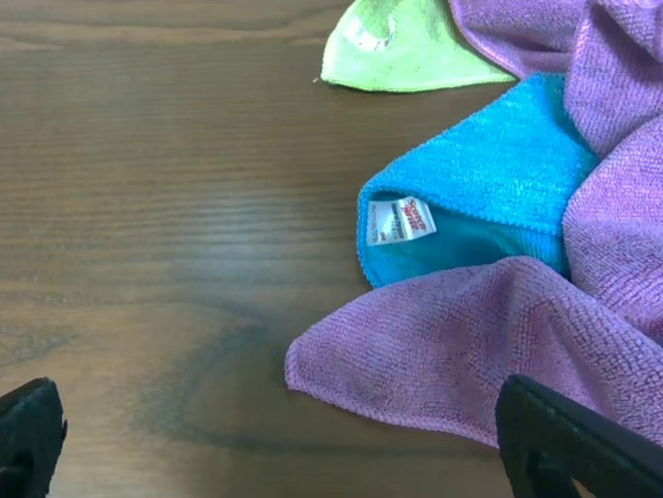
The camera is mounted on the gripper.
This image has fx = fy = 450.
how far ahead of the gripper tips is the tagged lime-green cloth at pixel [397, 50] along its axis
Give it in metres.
0.201 metres in the pointing direction.
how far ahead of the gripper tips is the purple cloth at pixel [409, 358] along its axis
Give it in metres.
0.059 metres in the pointing direction.
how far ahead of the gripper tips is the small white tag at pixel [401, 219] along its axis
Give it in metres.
0.122 metres in the pointing direction.
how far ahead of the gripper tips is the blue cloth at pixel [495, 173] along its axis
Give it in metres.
0.123 metres in the pointing direction.
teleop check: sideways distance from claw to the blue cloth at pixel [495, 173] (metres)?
0.099 metres right, roughly.
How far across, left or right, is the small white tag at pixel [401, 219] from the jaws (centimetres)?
5.9 centimetres right.
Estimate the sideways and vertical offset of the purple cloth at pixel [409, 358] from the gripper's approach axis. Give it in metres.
You'd move 0.049 metres right and 0.033 metres down.
